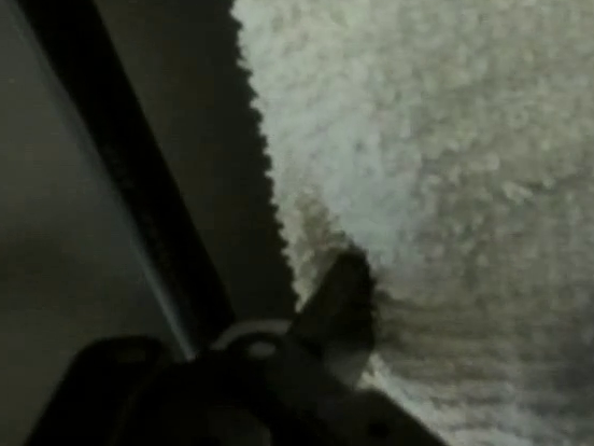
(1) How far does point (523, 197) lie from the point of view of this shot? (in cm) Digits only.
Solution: 12.6
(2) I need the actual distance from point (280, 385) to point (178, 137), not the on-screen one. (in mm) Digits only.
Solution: 74
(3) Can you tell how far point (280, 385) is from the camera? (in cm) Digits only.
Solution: 10.2
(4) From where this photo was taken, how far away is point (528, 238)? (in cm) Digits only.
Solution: 12.9
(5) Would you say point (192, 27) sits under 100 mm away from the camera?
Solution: no
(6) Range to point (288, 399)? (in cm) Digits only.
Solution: 9.9
